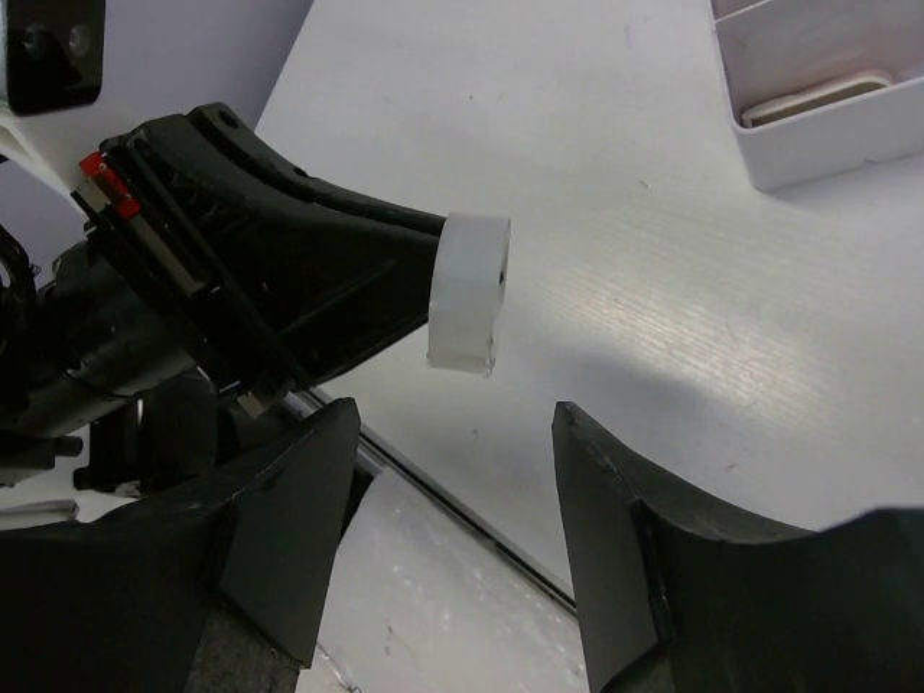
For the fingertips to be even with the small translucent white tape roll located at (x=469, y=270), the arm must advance 5 cm.
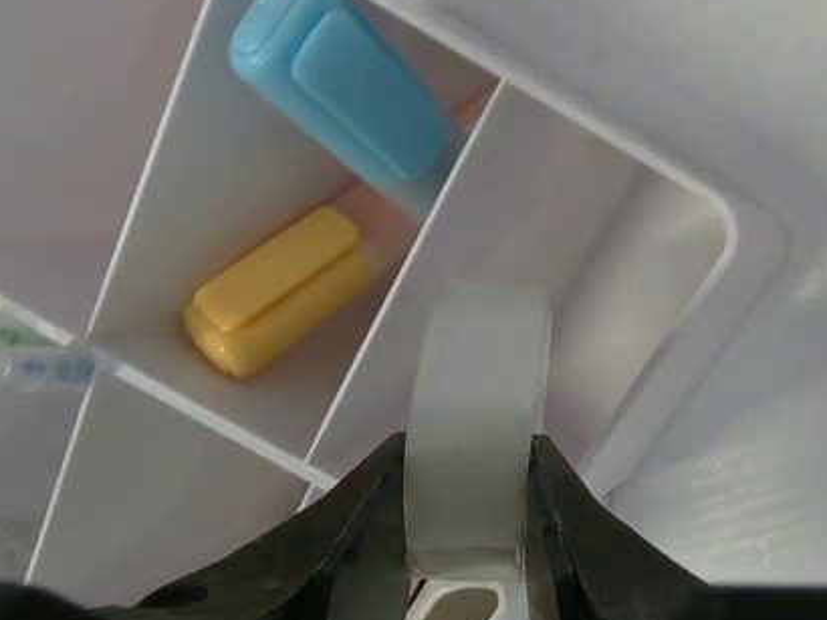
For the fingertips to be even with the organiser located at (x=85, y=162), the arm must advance 8 cm.
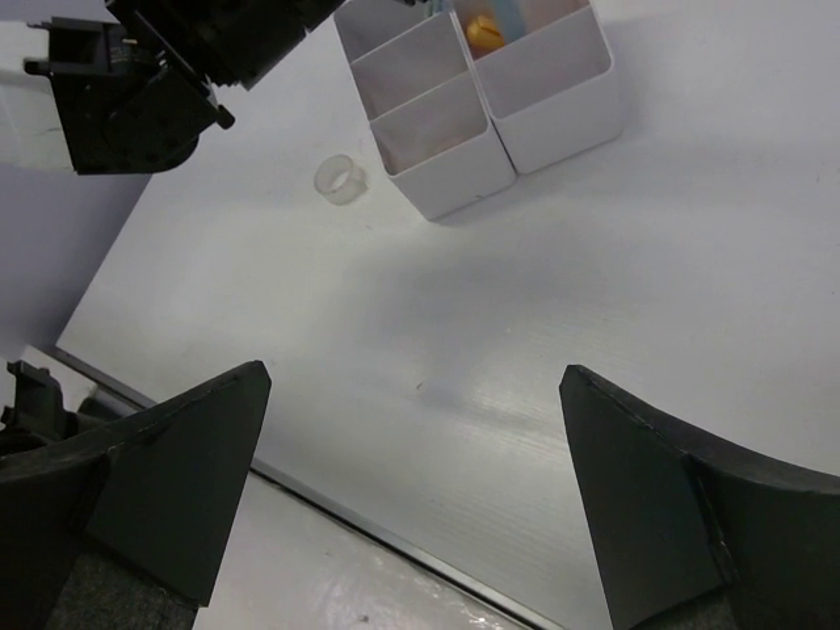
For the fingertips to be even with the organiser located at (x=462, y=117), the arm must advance 32 cm.
